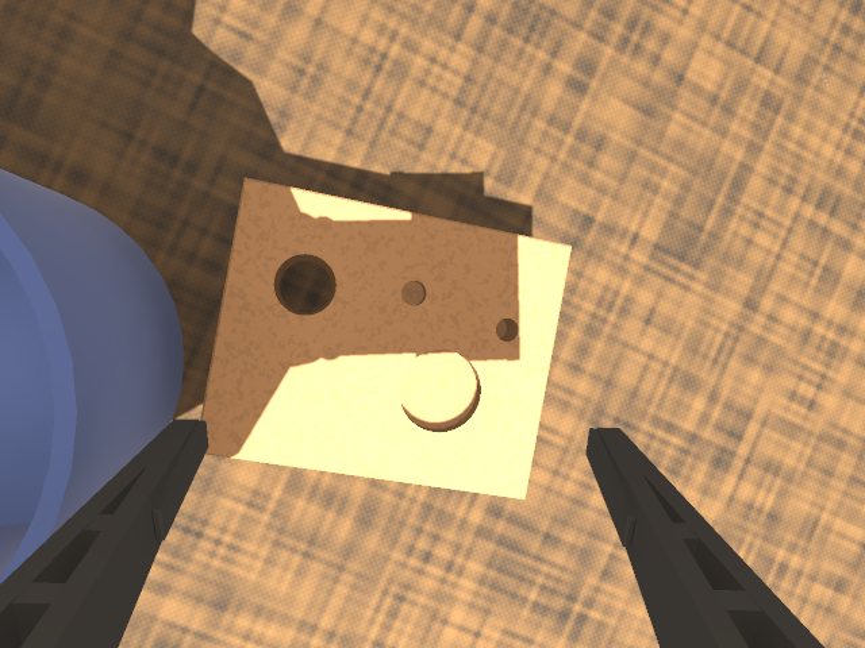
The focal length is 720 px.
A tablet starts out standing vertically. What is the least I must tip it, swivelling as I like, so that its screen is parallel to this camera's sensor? 80°
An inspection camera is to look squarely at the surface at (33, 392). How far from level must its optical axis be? 90°
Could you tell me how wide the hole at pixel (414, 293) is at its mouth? 6 mm
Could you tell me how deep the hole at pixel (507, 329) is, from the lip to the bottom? 10 mm
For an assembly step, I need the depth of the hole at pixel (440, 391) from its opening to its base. 5 mm
